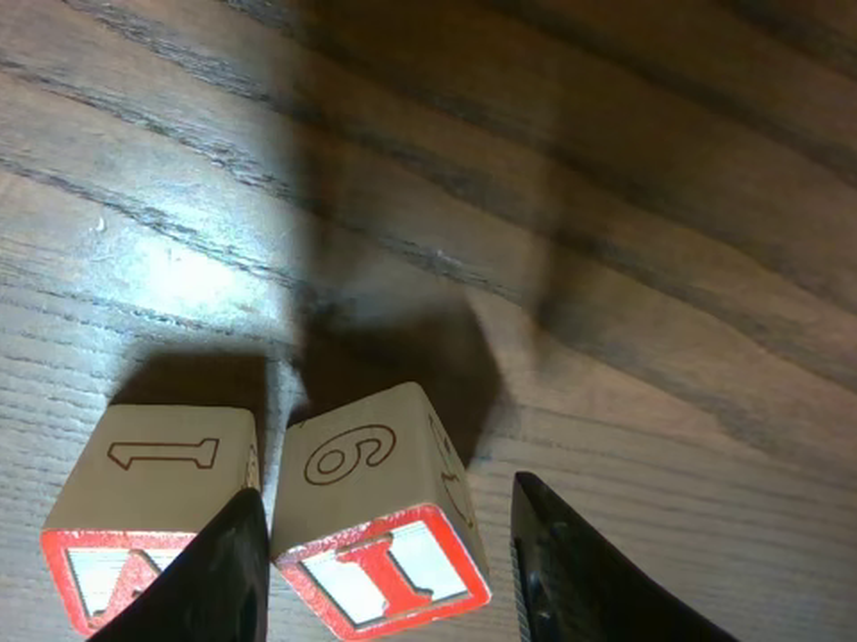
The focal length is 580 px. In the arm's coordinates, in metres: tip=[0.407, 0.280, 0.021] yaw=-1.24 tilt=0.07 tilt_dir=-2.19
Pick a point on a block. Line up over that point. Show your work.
Block: at (170, 457)
Spot straight below the gripper: (371, 530)
Offset right in the picture: about -0.035 m
Offset up in the picture: about 0.006 m
Picture right, in the arm's axes = (cos(yaw), sin(yaw)) = (cos(-1.24), sin(-1.24)) = (0.325, -0.946)
Picture up, in the arm's axes = (-sin(yaw), cos(yaw)) = (0.946, 0.325)
Move = offset right * picture right + offset up * picture up = -0.035 * (0.325, -0.946) + 0.006 * (0.946, 0.325) = (-0.006, 0.035) m
Target = tip + move = (0.407, 0.280) + (-0.006, 0.035) = (0.401, 0.315) m
Distance to move = sqrt((-0.006)^2 + 0.035^2) = 0.036 m
Lined up before moving (within 0.02 m)? 0.036 >= 0.02, so no
